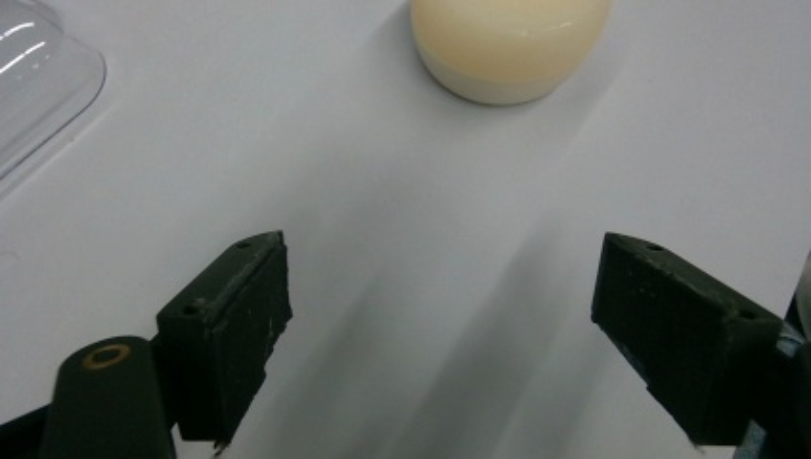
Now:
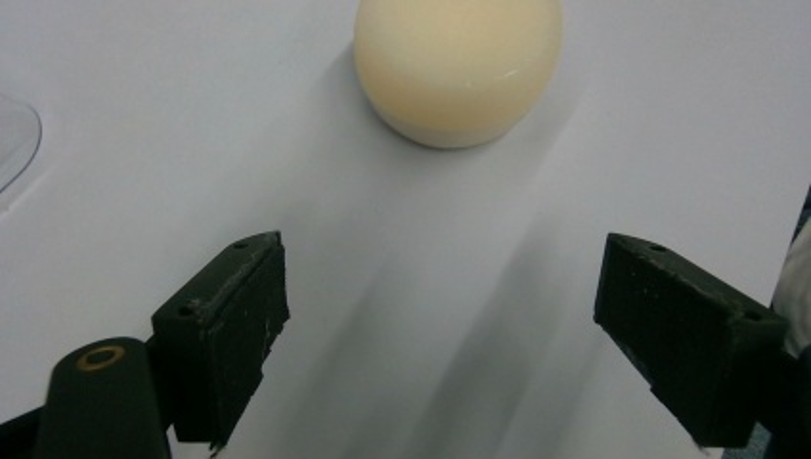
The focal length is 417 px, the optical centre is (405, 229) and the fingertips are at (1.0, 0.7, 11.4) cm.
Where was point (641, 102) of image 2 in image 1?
[680, 74]
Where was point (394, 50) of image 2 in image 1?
out of view
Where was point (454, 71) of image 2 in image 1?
[510, 20]
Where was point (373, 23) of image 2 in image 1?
out of view
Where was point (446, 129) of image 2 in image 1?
[494, 80]
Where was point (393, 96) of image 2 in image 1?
[445, 42]
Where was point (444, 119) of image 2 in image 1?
[494, 69]
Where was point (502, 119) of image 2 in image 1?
[550, 73]
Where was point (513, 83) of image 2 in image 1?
[566, 35]
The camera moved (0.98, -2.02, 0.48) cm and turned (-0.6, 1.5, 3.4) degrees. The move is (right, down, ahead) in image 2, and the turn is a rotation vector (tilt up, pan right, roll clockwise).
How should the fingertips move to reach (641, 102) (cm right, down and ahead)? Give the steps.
Match in image 1: (680, 74)
Lens distortion: small
Corrected for the turn = (680, 74) rotated by (0.6, -1.5, -3.4) degrees = (656, 56)
Shift in y = 56 - 102 = -46 px
Pixels from centre = 56 - 229 = -173 px
Depth = (focal length · move down - pixels from centre · move ahead) / shift = (417 · (-2.02) - (-173) · 0.48) / (-46) = (-842.34 - (-83.04)) / (-46) = -759.3 / (-46) = 16.5 cm
Right of the camera = (x - centre x) · depth / focal length = (641 - 405) · 16.5 / 417 = 9.3 cm
Down from the camera = (y - centre y) · depth / focal length = (102 - 229) · 16.5 / 417 = -5.0 cm
From the fingertips = (right, down, depth) - fingertips = (9.3, -5.0, 16.5) - (1.0, 0.7, 11.4) = (8.3, -5.7, 5.1) cm
Would the fingertips close on that exact spot? no
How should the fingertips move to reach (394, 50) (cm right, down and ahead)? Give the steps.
Match in image 1: out of view, so can't triangulate
Estimated depth ≈ 12.2 cm
Right of the camera = (x - centre x) · depth / focal length = (394 - 405) · 12.2 / 417 = -0.3 cm
Down from the camera = (y - centre y) · depth / focal length = (50 - 229) · 12.2 / 417 = -5.2 cm
From the fingertips = (right, down, depth) - fingertips = (-0.3, -5.2, 12.2) - (1.0, 0.7, 11.4) = (-1.3, -5.9, 0.8) cm
Would the fingertips close on that exact spot? no
